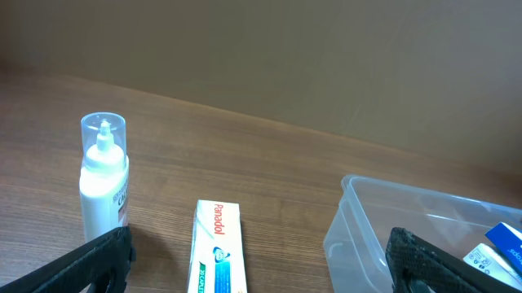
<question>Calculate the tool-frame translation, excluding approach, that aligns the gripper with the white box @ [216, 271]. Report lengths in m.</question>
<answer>To center the white box @ [216, 271] on the tool axis, the gripper moves 0.040 m left and 0.132 m down.</answer>
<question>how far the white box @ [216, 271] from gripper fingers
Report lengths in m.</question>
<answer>0.166 m, roughly.</answer>
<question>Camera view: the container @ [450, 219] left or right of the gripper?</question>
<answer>My answer: right.</answer>
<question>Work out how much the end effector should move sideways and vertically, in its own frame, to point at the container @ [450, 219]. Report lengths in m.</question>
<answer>It's 0.237 m right and 0.154 m down in the gripper's frame.</answer>
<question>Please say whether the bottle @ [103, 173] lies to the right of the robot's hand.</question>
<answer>no</answer>
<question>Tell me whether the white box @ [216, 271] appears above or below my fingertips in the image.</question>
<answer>In the image, the white box @ [216, 271] is below the fingertips.</answer>
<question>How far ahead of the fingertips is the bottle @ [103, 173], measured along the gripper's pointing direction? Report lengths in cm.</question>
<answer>Around 9.8 cm forward.</answer>
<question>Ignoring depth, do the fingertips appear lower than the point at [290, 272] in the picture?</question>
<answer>No.</answer>
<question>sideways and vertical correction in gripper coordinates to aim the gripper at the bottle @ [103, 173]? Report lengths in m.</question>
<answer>In gripper coordinates, pointing the fingers straight at the bottle @ [103, 173] calls for a shift of 0.118 m left and 0.033 m down.</answer>
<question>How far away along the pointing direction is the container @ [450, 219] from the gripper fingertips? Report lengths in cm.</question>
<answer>Something like 18.5 cm.</answer>
